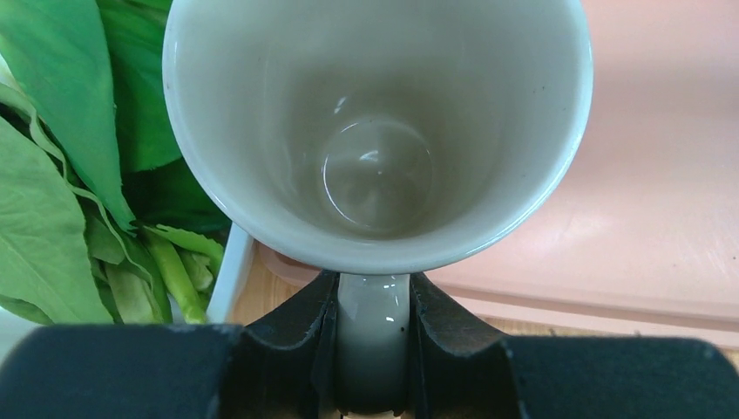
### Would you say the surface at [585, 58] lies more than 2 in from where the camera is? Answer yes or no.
yes

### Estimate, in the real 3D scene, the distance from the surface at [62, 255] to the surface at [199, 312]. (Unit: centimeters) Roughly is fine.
The distance is about 6 cm.

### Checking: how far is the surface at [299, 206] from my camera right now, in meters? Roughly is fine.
Around 0.13 m.

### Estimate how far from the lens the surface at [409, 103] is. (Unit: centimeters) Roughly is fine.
Roughly 15 cm.

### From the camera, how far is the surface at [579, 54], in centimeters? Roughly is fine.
About 8 cm from the camera.

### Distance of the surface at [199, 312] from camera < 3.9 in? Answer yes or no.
no

